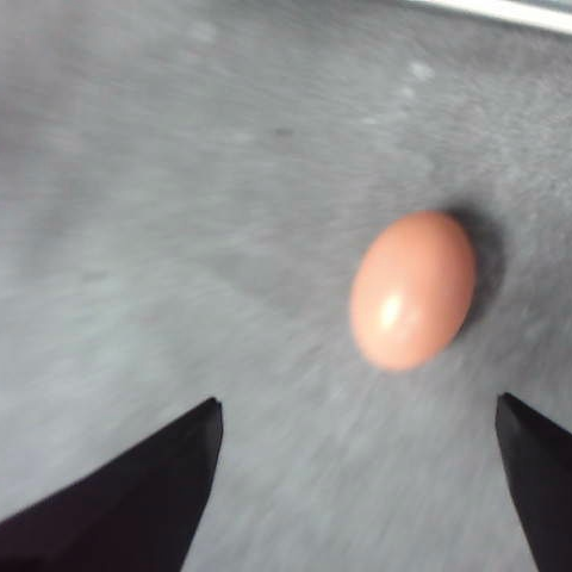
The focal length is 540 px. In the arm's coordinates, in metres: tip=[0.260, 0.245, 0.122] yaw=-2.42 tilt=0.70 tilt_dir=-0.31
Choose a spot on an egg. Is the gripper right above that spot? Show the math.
Egg: pixel (412, 291)
Spot straight below the gripper: (457, 409)
Error right in the image: about -0.006 m
Error up in the image: about 0.040 m
Image right, in the arm's axes = (cos(yaw), sin(yaw)) = (cos(-2.42), sin(-2.42)) = (-0.751, -0.661)
Image up, in the arm's axes = (-sin(yaw), cos(yaw)) = (0.661, -0.751)
Move = error right * image right + error up * image up = -0.006 * (-0.751, -0.661) + 0.040 * (0.661, -0.751) = (0.031, -0.026) m
New position = tip + move = (0.260, 0.245) + (0.031, -0.026) = (0.291, 0.219) m
Distance to move = sqrt(0.031^2 + (-0.026)^2) = 0.040 m
Lined up (within 0.02 m)? 0.040 >= 0.02, so no
